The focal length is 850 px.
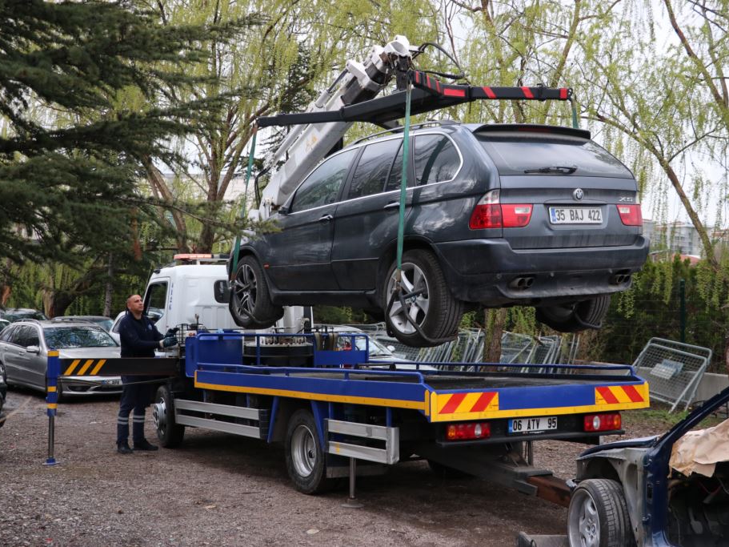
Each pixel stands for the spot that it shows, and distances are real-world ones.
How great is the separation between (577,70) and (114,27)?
7.29 m

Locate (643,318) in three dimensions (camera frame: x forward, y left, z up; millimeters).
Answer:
(13845, -4548, -730)

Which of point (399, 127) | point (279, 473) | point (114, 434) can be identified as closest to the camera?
point (399, 127)

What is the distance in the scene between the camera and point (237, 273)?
856 centimetres

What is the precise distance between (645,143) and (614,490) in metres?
5.68

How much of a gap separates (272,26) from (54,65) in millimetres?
10456

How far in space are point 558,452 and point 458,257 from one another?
4.62m

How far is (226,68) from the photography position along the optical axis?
53.2 ft

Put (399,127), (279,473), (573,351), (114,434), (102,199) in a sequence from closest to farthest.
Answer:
(102,199) < (399,127) < (279,473) < (114,434) < (573,351)

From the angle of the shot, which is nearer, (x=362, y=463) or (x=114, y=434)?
(x=362, y=463)

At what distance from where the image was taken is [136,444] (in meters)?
9.92

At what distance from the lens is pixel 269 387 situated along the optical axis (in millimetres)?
7968

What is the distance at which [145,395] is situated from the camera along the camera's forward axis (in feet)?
32.9

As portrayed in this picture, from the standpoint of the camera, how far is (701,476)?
4.80 metres

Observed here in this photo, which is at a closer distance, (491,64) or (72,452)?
(72,452)

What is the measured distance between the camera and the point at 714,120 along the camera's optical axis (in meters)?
9.71

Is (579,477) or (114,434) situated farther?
(114,434)

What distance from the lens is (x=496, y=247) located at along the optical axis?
5698 millimetres

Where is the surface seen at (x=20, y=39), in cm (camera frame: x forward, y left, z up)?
(526, 210, 143)

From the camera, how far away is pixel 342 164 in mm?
7375

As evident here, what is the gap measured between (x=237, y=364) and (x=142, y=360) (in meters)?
1.18

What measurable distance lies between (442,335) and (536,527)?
1.79m

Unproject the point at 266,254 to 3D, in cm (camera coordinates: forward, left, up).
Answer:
(809, 93, 18)
